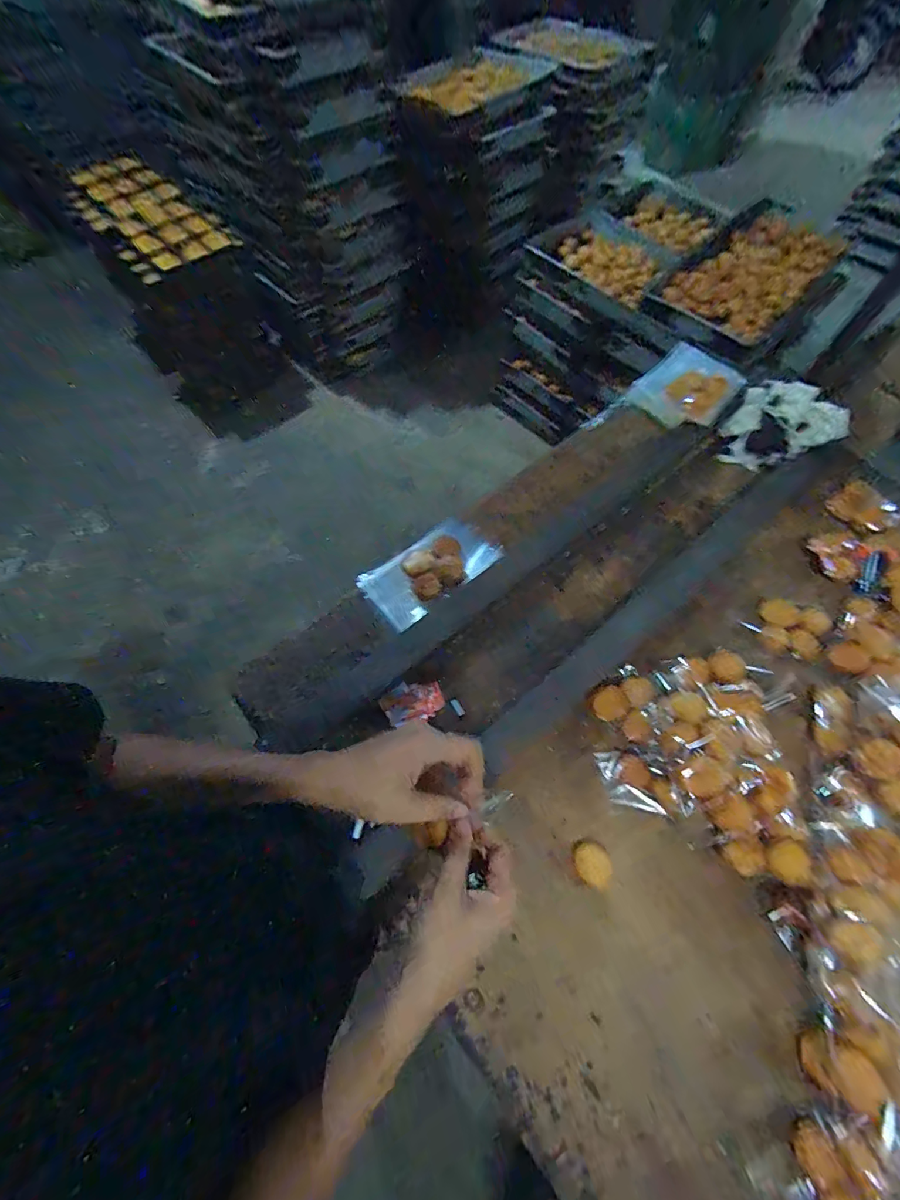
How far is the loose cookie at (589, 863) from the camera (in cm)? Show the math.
Endpoints: (592, 841), (592, 889)
Physical size: about 6.3 cm
Apparent size = 889 - 841 = 48 px
Focal length: about 450 px
Depth = focal length * physical size / apparent size = 450 * 6.3 / 48 = 59.1 cm
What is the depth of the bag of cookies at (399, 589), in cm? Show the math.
Endpoints: (374, 609), (477, 531)
Physical size: about 22.4 cm
Apparent size = sqrt((477 - 374)^2 + (609 - 531)^2) = 129 px
Depth = focal length * physical size / apparent size = 450 * 22.4 / 129 = 78.1 cm
